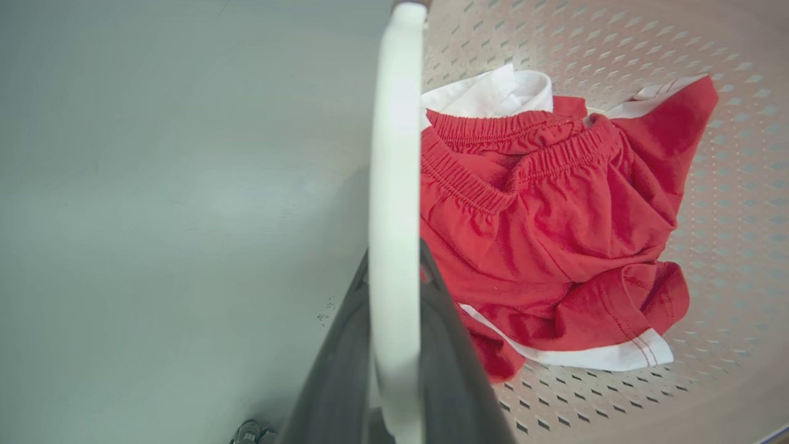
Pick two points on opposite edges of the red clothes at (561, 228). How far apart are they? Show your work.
Physical size ≈ 19.0 cm
Opposite edges: (553, 364), (569, 97)
Apparent size = sqrt((569 - 553)^2 + (364 - 97)^2) = 267 px
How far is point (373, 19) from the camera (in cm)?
23.2
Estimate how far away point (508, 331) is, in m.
0.206
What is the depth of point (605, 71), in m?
0.200
